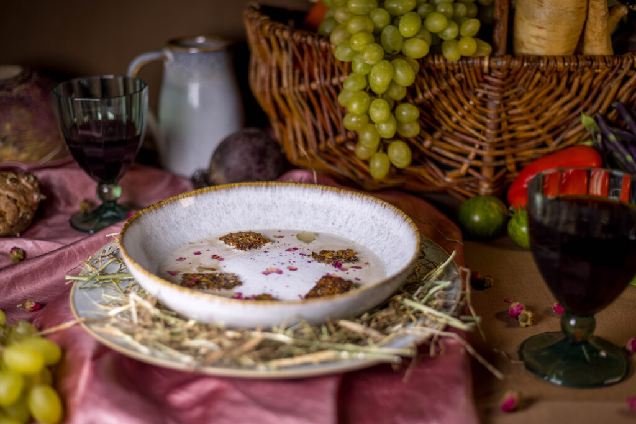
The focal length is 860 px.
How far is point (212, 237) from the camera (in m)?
0.712
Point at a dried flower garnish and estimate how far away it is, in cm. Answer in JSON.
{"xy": [210, 281], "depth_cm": 63.5}
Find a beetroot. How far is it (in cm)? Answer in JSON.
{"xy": [246, 158], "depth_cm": 86.2}
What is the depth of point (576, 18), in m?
0.752
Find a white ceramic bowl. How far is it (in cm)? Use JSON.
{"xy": [270, 215], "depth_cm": 73.4}
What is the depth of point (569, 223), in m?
0.569
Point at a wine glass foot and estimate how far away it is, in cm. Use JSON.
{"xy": [575, 360], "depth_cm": 60.4}
